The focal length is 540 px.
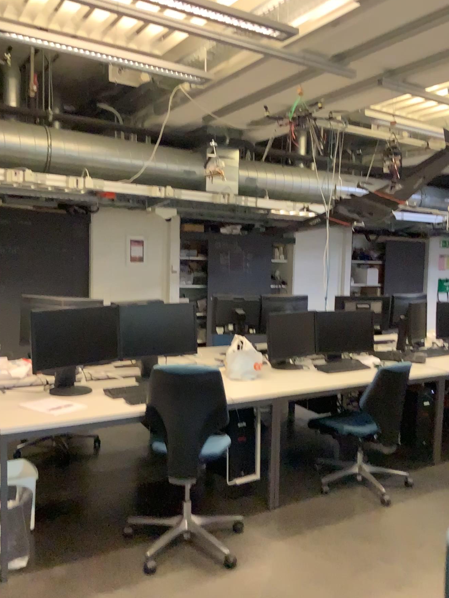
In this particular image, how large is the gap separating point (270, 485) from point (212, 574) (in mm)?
891

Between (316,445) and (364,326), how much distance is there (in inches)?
42.0

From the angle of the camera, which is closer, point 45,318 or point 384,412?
point 45,318

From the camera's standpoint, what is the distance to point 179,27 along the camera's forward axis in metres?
2.96

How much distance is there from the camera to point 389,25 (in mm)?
2967

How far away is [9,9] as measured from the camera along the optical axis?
3.32 meters

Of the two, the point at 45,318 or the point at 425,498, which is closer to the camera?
the point at 45,318

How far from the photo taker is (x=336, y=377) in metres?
3.74

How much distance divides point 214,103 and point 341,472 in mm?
2979

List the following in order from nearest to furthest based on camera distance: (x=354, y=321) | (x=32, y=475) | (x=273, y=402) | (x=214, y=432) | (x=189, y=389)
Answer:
(x=189, y=389), (x=214, y=432), (x=32, y=475), (x=273, y=402), (x=354, y=321)

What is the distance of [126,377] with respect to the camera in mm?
3564

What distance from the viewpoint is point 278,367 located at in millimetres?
4170

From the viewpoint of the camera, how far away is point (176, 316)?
3617 mm

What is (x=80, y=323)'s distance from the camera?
3178 mm

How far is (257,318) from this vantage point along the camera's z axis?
15.9ft

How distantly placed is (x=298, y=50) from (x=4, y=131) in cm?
256

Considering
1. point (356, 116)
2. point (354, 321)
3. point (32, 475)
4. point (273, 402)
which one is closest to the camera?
point (32, 475)

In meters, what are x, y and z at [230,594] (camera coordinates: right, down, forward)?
(0.03, 1.35, 2.45)

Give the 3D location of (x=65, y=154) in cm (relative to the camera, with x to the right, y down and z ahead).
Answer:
(-136, -124, 462)

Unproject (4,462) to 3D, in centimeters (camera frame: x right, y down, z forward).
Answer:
(-126, 94, 307)

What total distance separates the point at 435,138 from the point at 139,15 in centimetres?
215

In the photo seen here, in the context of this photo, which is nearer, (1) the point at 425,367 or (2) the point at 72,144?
(1) the point at 425,367

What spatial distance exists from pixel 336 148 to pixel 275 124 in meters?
1.01
